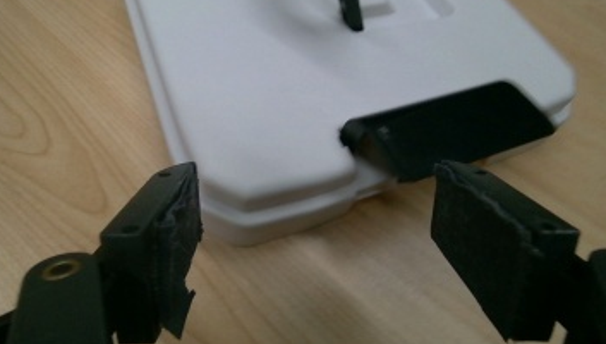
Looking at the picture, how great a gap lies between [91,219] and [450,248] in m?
0.124

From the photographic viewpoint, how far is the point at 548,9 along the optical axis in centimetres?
24.7

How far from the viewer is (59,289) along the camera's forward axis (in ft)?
0.188

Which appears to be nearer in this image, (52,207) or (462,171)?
(462,171)

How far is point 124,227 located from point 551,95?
6.95 inches

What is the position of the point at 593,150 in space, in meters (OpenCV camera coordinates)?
(0.146, -0.011, 0.194)

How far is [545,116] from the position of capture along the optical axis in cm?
14.0

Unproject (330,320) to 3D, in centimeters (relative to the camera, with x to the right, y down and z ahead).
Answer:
(1.0, 5.3, 13.6)

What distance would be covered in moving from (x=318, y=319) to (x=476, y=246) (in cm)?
7.2

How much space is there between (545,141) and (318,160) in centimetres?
13.3

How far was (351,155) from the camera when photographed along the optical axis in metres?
0.134

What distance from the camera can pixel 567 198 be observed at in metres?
0.178

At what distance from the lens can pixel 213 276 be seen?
0.136 m

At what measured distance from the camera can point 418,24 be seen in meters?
0.174

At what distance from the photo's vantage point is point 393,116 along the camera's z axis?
5.09 inches

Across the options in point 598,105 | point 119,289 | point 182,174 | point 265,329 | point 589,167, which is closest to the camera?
point 119,289

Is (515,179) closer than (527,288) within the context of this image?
No

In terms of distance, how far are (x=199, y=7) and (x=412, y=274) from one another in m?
0.142

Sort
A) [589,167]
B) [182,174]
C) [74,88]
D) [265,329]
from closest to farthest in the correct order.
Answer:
[182,174] < [265,329] < [74,88] < [589,167]

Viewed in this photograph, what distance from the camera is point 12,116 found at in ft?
0.495

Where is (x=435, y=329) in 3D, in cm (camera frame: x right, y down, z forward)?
(4.8, 5.8, 14.1)

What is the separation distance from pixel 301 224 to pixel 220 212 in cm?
3.2

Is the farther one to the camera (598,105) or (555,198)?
(598,105)
